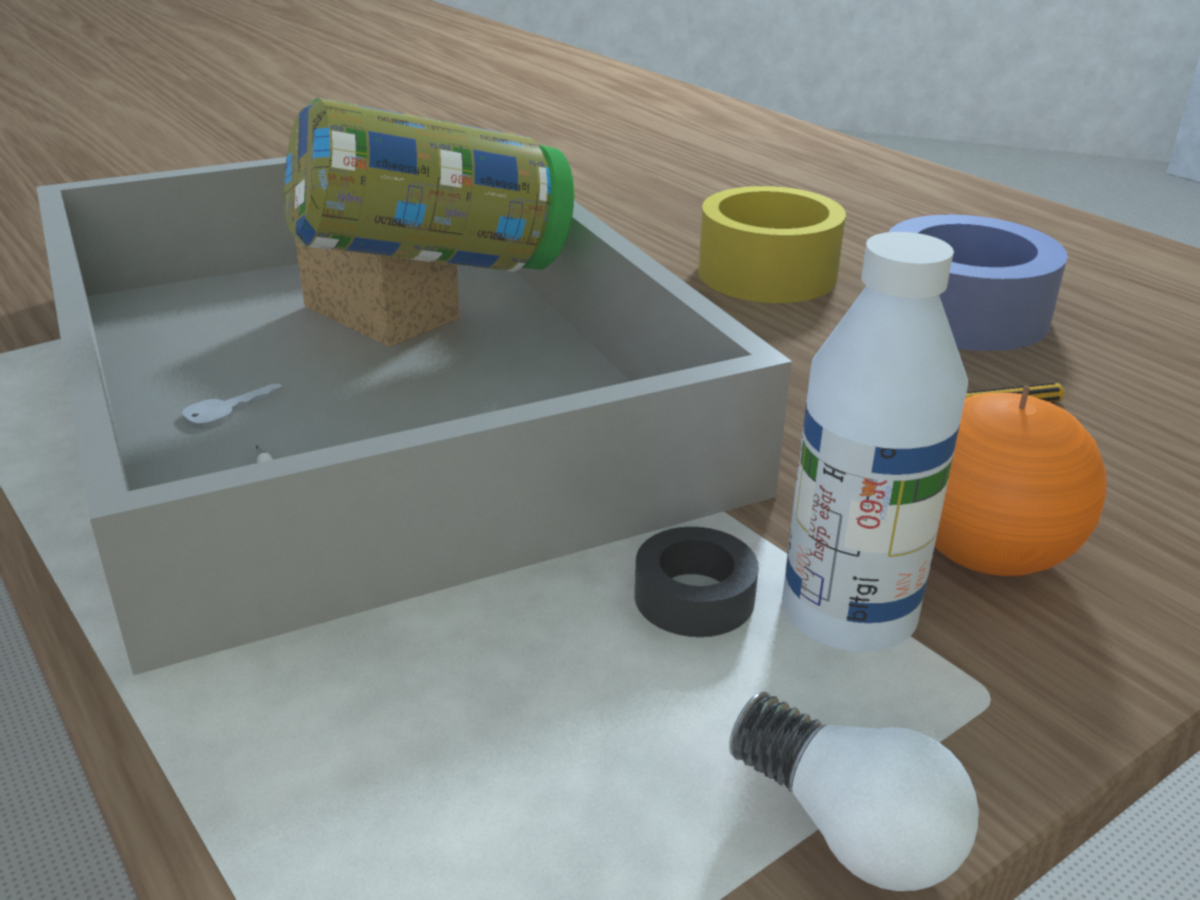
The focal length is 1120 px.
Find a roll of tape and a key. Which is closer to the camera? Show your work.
Roll of tape: pixel (768, 251), depth ≈ 73.1 cm
Key: pixel (223, 409), depth ≈ 60.4 cm
Comparison: 60.4 < 73.1
Answer: key
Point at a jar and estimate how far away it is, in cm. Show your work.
Location: (424, 189)
Opposite edges: (285, 168), (573, 204)
Span in the image = sqrt((573 - 285)^2 + (204 - 168)^2) = 290 px
Physical span ≈ 15.8 cm
Distance from the camera = focal length * physical span / span in the image = 1120 * 15.8 / 290 = 61.0 cm
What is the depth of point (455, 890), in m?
0.357
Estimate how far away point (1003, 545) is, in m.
0.463
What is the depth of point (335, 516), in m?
0.444
